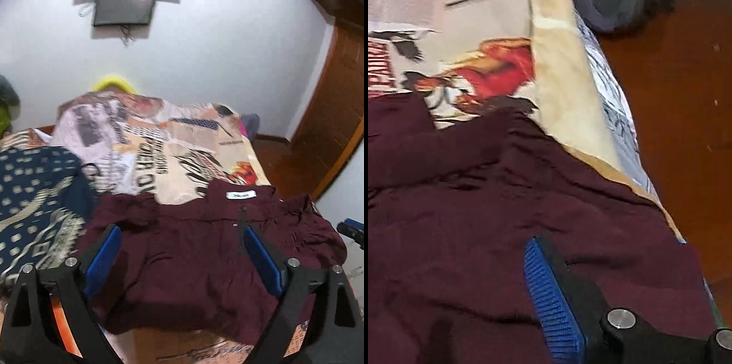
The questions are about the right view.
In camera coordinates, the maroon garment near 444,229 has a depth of 22.8 centimetres.
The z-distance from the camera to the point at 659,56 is 124.8 centimetres.
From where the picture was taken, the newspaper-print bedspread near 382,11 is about 51.7 centimetres away.
